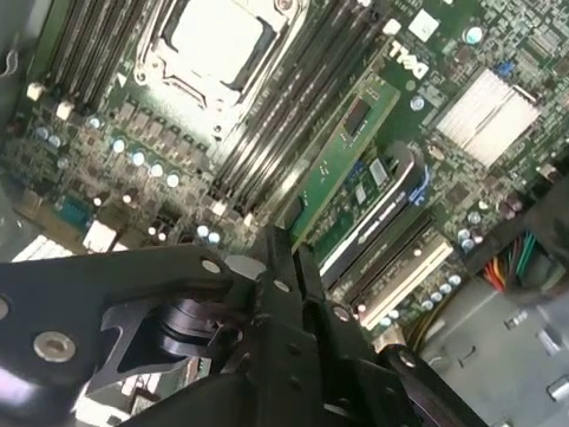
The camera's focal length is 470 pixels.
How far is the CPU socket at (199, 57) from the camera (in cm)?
28.1
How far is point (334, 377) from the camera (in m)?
0.109
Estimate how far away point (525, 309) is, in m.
0.282
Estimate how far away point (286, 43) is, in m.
0.270
